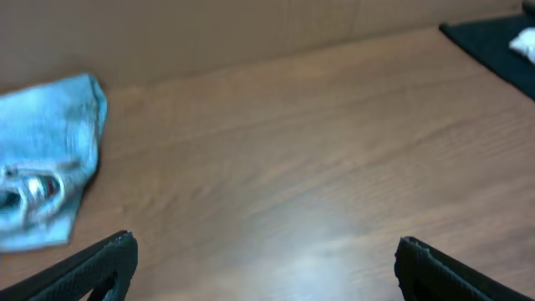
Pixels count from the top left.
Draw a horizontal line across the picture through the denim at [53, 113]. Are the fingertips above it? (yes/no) no
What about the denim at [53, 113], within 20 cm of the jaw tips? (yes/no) no
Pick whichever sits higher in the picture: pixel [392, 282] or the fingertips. the fingertips
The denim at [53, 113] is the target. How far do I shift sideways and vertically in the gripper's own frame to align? 30.4 cm left; 4.6 cm down
